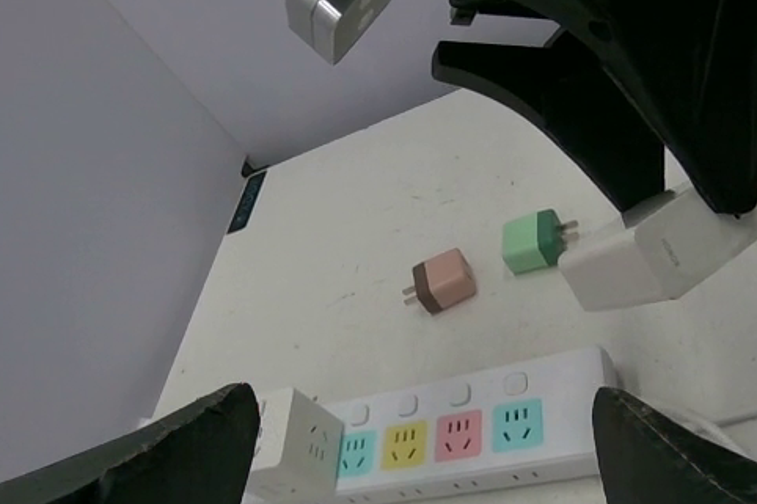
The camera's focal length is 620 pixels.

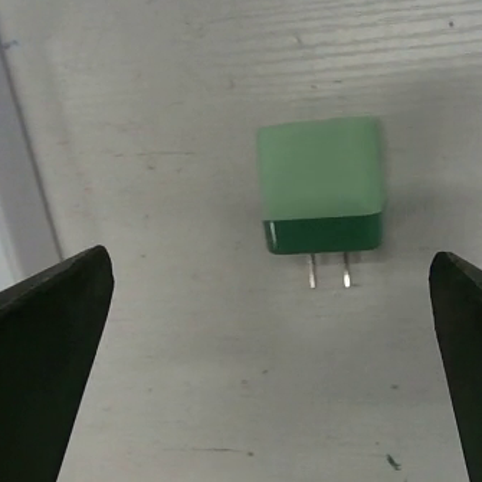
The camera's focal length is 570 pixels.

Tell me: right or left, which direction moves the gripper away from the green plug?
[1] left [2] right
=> [1]
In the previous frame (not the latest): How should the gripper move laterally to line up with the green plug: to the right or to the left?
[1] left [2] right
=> [2]
